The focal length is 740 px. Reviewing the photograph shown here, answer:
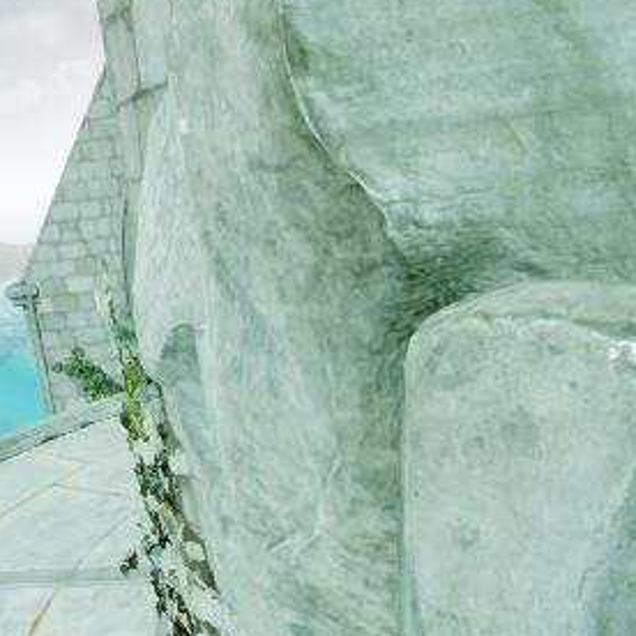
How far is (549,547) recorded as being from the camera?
1.11 m

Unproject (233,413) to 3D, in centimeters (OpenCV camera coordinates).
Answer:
(-25, 28, 210)

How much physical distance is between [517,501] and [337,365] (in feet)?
2.02

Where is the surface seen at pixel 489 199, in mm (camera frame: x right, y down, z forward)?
(309, -215, 1423)

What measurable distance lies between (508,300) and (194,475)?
2.95 m

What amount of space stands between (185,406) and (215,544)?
1170 millimetres

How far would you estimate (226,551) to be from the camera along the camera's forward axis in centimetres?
303

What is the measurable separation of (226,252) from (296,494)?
2.21 ft

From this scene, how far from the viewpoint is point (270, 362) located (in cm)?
185

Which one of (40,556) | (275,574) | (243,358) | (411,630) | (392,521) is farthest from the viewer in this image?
(40,556)

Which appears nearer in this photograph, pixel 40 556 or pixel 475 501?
pixel 475 501

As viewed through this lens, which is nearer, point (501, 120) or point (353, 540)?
point (501, 120)

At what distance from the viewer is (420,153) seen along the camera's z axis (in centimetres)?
143

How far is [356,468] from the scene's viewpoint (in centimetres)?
174

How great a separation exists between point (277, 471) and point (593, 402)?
1.08m

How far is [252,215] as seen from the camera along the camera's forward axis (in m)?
1.73

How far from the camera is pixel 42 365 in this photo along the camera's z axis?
40.2ft

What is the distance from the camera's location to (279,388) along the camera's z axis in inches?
73.1

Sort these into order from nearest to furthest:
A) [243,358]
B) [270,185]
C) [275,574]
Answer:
[270,185], [243,358], [275,574]

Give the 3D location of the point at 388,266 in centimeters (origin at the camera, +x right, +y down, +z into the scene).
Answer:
(13, -10, 148)

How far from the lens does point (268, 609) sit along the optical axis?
2.37 m

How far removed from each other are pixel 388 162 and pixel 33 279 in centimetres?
1167

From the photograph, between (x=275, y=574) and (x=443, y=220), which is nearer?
(x=443, y=220)
